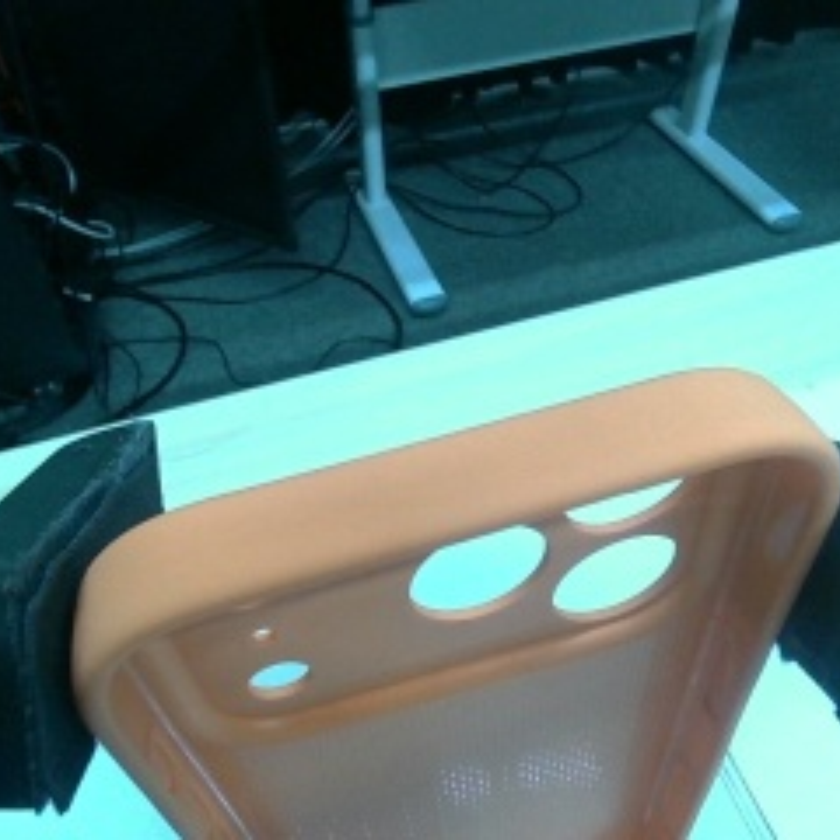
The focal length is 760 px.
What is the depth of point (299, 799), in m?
0.099
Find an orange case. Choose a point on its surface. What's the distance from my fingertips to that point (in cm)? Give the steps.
Where the fingertips would meet: pixel (449, 470), depth ≈ 11.4 cm
Orange case: pixel (502, 719), depth ≈ 9.7 cm
Forward = object depth − fingertip depth = 9.7 − 11.4 = -1.7 cm
Right of the fingertips ≈ 0.5 cm
Down from the fingertips ≈ 3.1 cm
Distance = √(forward² + right² + down²) = √((-1.7)² + 0.5² + 3.1²) = 3.6 cm
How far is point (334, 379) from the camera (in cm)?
35.2
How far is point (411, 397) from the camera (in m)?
0.339
